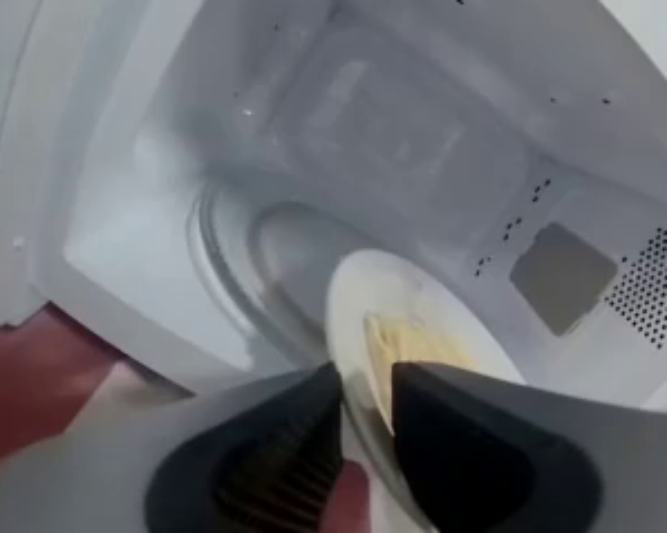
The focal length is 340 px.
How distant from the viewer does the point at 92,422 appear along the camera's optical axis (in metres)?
0.122

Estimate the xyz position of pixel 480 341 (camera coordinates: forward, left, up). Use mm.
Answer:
(166, -74, -40)

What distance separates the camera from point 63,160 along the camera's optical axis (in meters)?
0.088

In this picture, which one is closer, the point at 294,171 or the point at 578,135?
the point at 578,135

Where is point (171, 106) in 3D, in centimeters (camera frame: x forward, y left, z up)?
(16.2, 9.1, 8.5)

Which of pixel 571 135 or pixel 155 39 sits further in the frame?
pixel 571 135

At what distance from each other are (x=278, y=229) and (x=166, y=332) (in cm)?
11.3

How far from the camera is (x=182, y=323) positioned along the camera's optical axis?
0.128 m

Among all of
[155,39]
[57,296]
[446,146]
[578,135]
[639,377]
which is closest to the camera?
[155,39]

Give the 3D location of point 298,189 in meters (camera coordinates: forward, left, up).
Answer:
(0.313, 0.033, 0.073)

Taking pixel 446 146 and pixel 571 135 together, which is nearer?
pixel 571 135

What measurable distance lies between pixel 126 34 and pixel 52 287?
0.101 m

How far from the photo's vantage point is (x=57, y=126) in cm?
7.8

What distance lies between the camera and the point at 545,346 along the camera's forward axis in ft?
0.737

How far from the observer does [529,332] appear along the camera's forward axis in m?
0.246

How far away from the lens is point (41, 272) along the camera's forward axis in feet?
0.364

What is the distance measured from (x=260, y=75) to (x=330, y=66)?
0.256 feet

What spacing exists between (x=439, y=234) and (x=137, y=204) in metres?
0.308

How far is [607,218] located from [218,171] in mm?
299

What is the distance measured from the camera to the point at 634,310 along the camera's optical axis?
0.168 metres

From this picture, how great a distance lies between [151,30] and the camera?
79mm

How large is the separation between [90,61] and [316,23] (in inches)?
9.69

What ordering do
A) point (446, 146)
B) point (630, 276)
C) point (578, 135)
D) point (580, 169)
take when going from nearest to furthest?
point (630, 276) < point (578, 135) < point (580, 169) < point (446, 146)
